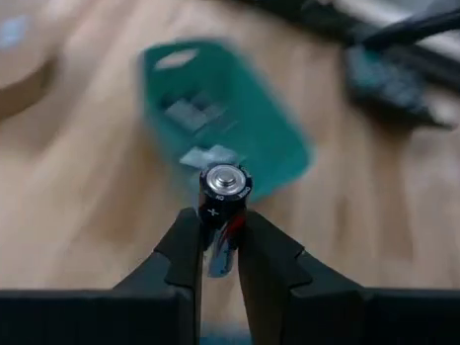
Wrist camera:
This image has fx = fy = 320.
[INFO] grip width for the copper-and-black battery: 0.013 metres
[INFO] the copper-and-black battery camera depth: 0.089 metres
